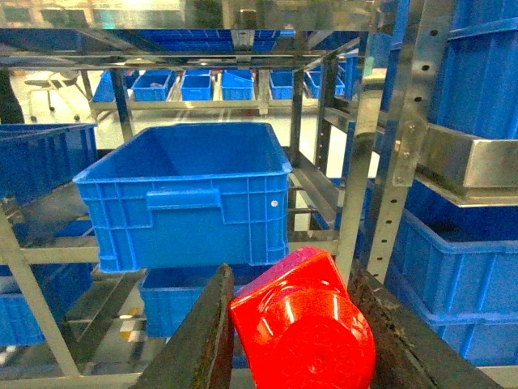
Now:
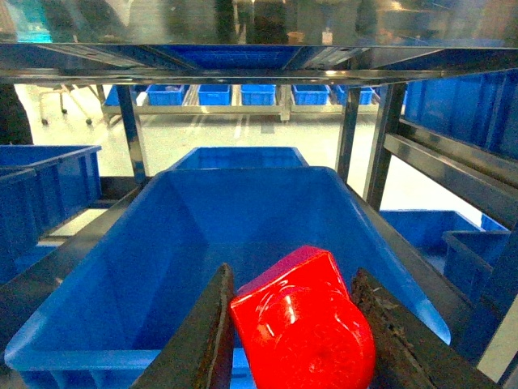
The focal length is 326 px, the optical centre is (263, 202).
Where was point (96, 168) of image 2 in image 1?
[94, 142]
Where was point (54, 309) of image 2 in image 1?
[91, 171]
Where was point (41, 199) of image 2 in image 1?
[54, 158]
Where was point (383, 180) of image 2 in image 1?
[326, 145]
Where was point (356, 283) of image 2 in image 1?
on the gripper
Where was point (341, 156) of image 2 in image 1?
[294, 128]
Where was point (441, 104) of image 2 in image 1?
hidden
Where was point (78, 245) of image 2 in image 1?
hidden
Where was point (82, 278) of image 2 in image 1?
[103, 162]
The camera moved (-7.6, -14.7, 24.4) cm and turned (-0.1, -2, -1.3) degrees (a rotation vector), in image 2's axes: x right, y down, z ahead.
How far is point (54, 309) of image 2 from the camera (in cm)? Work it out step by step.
Match in image 1: (91, 171)
Lens distortion: small
Corrected for the turn = (91, 171) rotated by (0.1, 2, 1.3) degrees = (106, 167)
Disparity in y = 167 − 309 = -142 px
Pixels from centre = 167 − 202 = -35 px
Depth = (focal length × move down − pixels from centre × move ahead) ÷ disparity = (326 × (-14.7) − (-35) × 24.4) ÷ (-142) = (-4792.2 − (-854)) ÷ (-142) = -3938.2 ÷ (-142) = 27.7 cm
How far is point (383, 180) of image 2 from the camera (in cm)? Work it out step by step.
Match in image 1: (326, 145)
Lens distortion: small
Corrected for the turn = (326, 145) rotated by (0.1, 2, 1.3) degrees = (339, 146)
Disparity in x = 339 − 383 = -44 px
Pixels from centre = 339 − 263 = 76 px
Depth = (focal length × move right − pixels from centre × move ahead) ÷ disparity = (326 × (-7.6) − 76 × 24.4) ÷ (-44) = (-2477.6 − 1854.4) ÷ (-44) = -4332 ÷ (-44) = 98.5 cm
